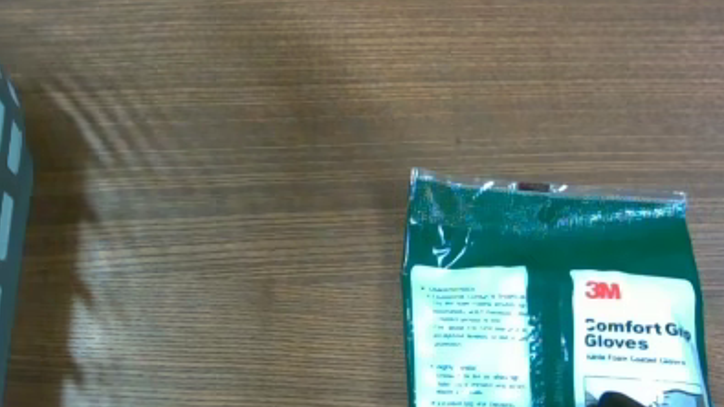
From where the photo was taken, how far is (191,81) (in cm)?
30.3

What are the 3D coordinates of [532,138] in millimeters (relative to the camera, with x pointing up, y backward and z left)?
(33, -319, -85)

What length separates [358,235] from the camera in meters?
0.291

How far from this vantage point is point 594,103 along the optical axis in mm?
329

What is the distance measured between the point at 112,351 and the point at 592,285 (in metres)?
0.220

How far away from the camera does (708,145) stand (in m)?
0.330

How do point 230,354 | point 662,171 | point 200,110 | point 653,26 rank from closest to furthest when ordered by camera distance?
point 230,354 → point 200,110 → point 662,171 → point 653,26

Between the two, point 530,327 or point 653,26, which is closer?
point 530,327

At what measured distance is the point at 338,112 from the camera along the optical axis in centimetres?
30.9

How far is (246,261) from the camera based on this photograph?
0.280m

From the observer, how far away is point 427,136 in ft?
1.022

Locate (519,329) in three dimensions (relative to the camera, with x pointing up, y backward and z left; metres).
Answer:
(-0.056, -0.273, -0.068)

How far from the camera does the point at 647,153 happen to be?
0.324m

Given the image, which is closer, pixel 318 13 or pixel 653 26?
pixel 318 13

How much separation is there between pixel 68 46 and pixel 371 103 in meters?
0.164

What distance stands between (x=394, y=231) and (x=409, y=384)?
0.072 m

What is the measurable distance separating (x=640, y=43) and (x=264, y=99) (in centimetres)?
20.4

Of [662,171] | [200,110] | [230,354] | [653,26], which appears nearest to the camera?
[230,354]

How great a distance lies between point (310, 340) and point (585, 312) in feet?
0.403

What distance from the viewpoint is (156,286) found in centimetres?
27.0

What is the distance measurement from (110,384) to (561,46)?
286 mm

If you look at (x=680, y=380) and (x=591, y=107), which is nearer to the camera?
(x=680, y=380)

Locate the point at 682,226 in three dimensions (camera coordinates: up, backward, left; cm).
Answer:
(-1.1, -31.1, -15.4)
